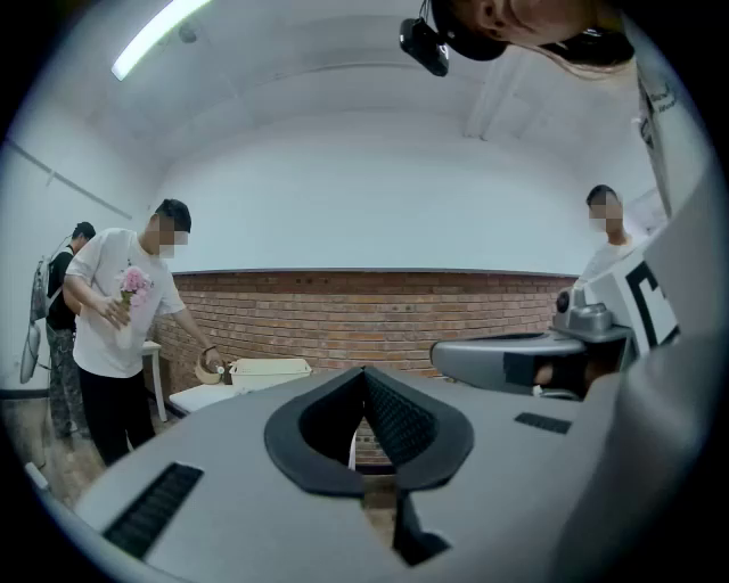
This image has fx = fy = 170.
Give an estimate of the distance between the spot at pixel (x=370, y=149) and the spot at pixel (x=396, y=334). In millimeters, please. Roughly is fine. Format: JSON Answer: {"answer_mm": 1307}
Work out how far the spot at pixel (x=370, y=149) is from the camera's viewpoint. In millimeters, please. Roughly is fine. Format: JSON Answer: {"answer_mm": 1054}
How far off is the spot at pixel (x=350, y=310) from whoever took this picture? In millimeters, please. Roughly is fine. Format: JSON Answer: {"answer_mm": 1058}
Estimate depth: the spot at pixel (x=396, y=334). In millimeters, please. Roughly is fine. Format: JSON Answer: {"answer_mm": 1019}
